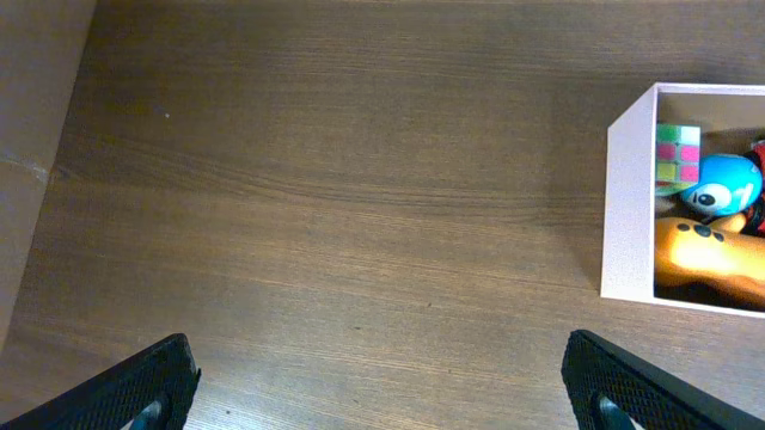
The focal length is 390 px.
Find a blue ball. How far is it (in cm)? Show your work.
Position in the image: (726, 191)
Endpoints: (708, 215), (742, 157)
Apparent size = √((742 − 708)² + (215 − 157)²) = 67 px
Actual size ≈ 5.8 cm
Distance from the camera = focal length × actual size ÷ apparent size = 390 × 5.8 ÷ 67 = 33.8 cm
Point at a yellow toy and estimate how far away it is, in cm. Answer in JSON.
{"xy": [710, 256], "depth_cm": 33.0}
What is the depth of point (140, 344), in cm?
47.7
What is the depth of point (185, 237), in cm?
49.3
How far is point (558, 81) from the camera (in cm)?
45.1
